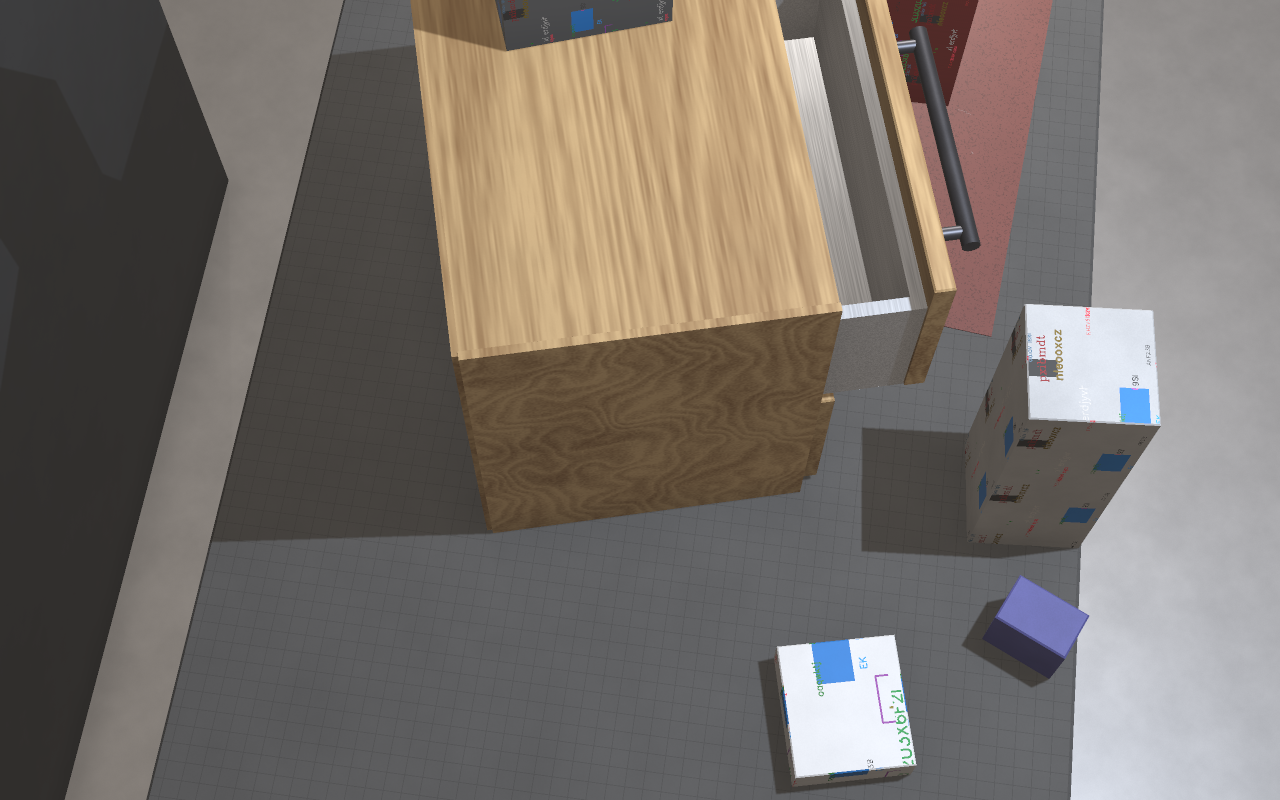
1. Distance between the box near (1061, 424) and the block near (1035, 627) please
Approximately 6.4in.
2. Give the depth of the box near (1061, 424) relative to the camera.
Approximately 39.3in.
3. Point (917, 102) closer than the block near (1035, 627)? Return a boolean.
False
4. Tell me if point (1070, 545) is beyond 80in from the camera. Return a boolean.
False
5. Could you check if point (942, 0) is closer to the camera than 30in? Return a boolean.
False
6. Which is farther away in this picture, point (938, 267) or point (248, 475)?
Point (248, 475).
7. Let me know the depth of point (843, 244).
Approximately 43.7in.
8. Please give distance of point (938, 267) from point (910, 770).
Approximately 12.7in.
